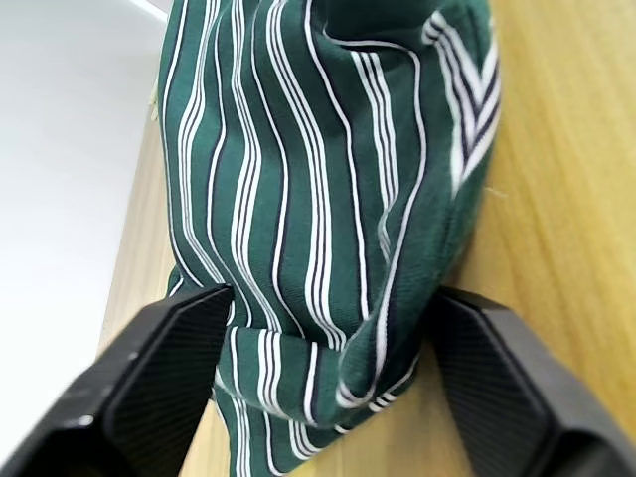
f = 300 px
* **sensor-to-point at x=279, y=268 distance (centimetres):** 13.0
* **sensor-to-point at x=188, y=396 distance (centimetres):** 7.4
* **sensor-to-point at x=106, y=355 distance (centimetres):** 5.8
